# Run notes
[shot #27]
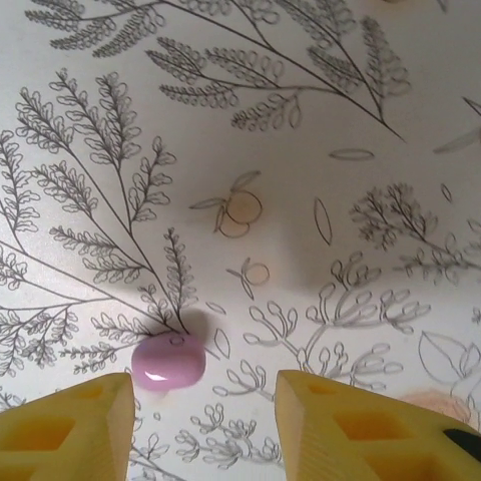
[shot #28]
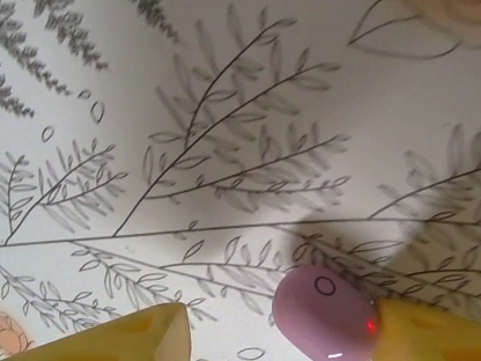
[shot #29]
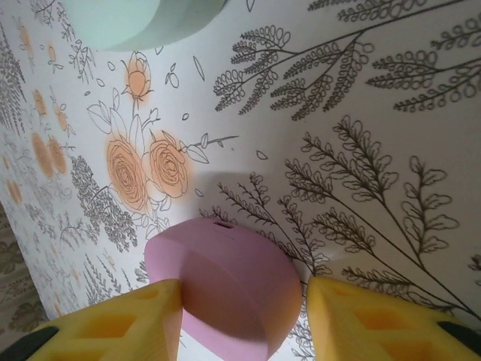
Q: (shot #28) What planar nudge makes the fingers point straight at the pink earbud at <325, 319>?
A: 0.3 inches to the right / 0.2 inches up
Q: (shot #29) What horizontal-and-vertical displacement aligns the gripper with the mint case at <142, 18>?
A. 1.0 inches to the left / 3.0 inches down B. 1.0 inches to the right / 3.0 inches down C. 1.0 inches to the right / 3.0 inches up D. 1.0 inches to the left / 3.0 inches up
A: D
